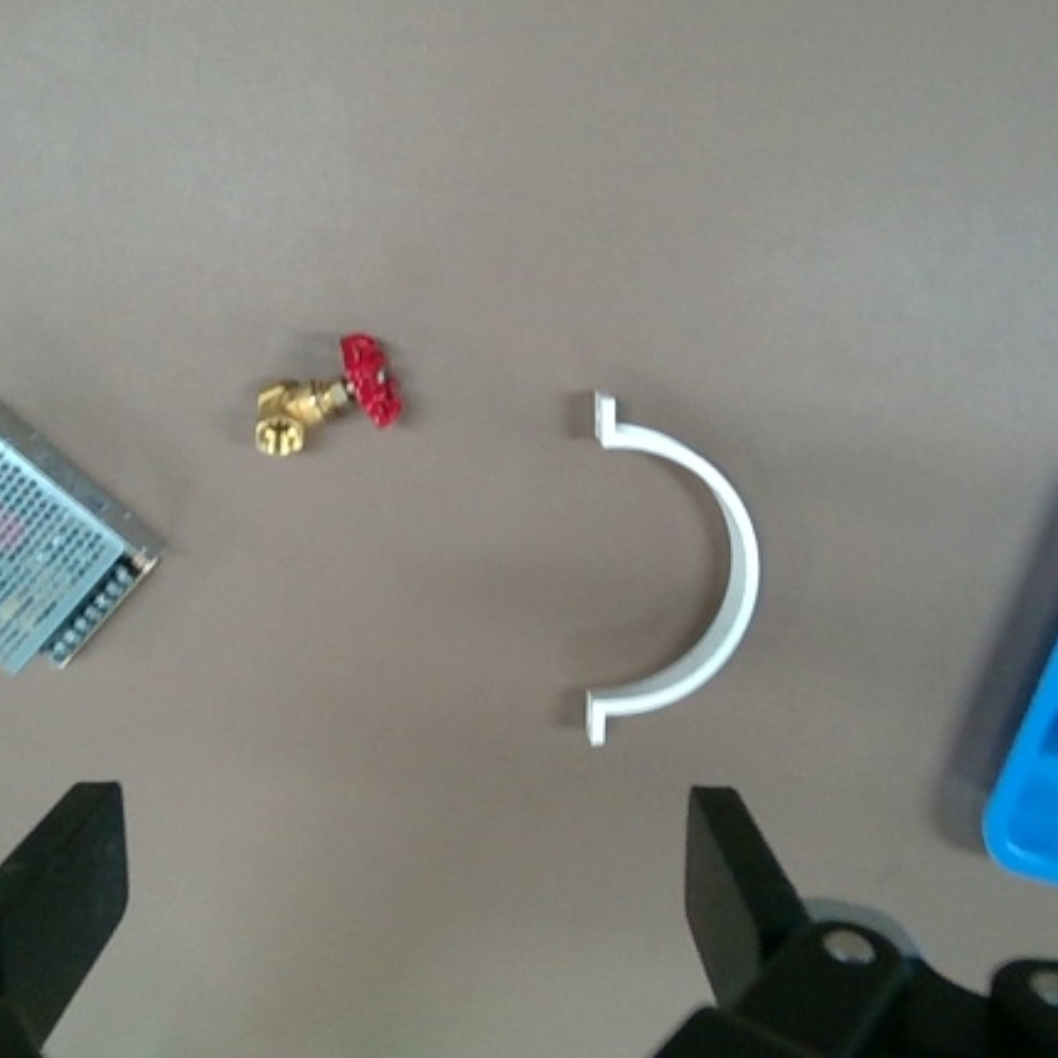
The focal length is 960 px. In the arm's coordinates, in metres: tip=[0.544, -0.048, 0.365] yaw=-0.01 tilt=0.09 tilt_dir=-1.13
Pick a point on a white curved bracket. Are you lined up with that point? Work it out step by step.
White curved bracket: pixel (700, 663)
Where the gripper would land: (419, 475)
Offset right in the picture ≈ 0.155 m
Offset up in the picture ≈ -0.106 m
Picture right, in the arm's axes = (cos(yaw), sin(yaw)) = (cos(-0.01), sin(-0.01)) = (1.000, -0.010)
Picture up, in the arm's axes = (-sin(yaw), cos(yaw)) = (0.010, 1.000)
Move = offset right × picture right + offset up × picture up = 0.155 × (1.000, -0.010) + (-0.106) × (0.010, 1.000) = (0.154, -0.108) m
Target = tip + move = (0.544, -0.048) + (0.154, -0.108) = (0.698, -0.156) m
Distance to move = √(0.154² + (-0.108)²) = 0.188 m
Lined up (within 0.02 m)? 0.188 ≥ 0.02, so no
